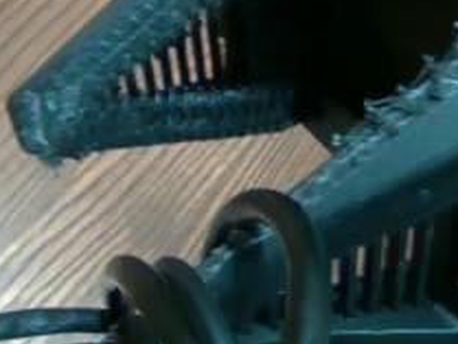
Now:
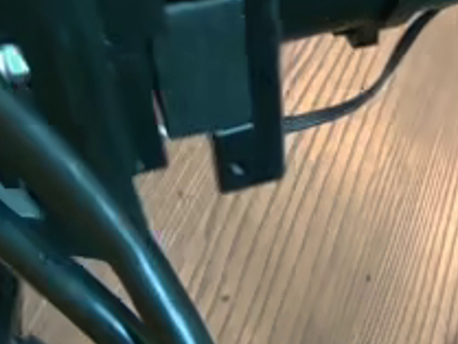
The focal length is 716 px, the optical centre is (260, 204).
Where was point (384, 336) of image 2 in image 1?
out of view
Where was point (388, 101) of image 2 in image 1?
out of view
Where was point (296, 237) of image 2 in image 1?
hidden
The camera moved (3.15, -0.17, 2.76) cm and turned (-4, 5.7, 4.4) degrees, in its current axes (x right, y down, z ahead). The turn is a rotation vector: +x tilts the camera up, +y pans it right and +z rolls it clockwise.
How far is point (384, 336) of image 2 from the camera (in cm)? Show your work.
In image 1: out of view, so can't triangulate
Depth ≈ 45.8 cm
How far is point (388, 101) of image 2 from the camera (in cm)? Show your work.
In image 1: out of view, so can't triangulate
Depth ≈ 54.7 cm
